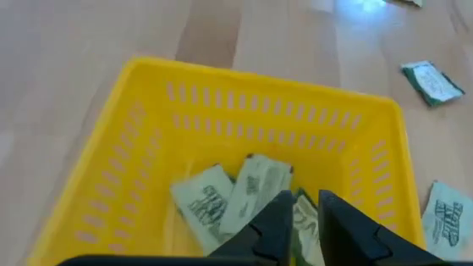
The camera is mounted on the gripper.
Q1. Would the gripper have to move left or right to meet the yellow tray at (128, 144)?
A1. Left

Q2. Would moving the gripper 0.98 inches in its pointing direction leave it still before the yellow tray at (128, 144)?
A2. Yep

